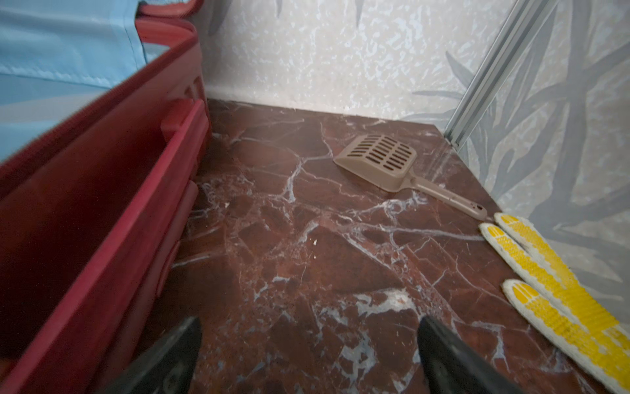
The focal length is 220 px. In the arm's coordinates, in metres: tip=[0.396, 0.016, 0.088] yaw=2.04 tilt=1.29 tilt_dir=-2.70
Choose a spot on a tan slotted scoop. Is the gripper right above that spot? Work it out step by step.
Tan slotted scoop: at (377, 158)
Going straight down, the gripper lands at: (298, 371)
Error right in the image: about 0.093 m
Error up in the image: about 0.211 m
Image right, in the arm's axes = (cos(yaw), sin(yaw)) = (cos(2.04), sin(2.04)) = (-0.452, 0.892)
Image up, in the arm's axes = (-sin(yaw), cos(yaw)) = (-0.892, -0.452)
Move = error right * image right + error up * image up = 0.093 * (-0.452, 0.892) + 0.211 * (-0.892, -0.452) = (-0.230, -0.012) m
Target = tip + move = (0.396, 0.016) + (-0.230, -0.012) = (0.166, 0.004) m
Length of the move = sqrt((-0.230)^2 + (-0.012)^2) = 0.230 m
Lined up (within 0.02 m)? 0.230 >= 0.02, so no
